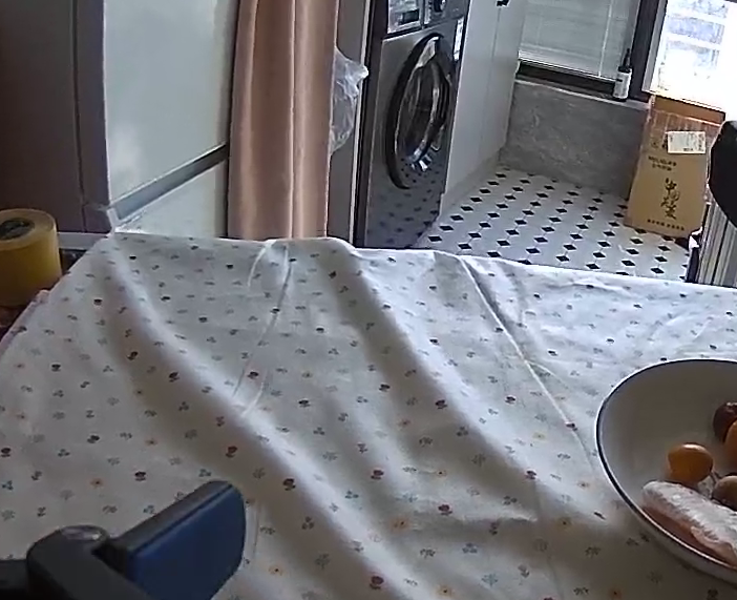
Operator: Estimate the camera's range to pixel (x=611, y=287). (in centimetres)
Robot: 66.7 cm.
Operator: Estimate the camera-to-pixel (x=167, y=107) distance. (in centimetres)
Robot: 118.5 cm.
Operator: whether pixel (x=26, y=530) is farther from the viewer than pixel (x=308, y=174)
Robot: No.
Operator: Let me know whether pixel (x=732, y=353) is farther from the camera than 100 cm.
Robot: No.
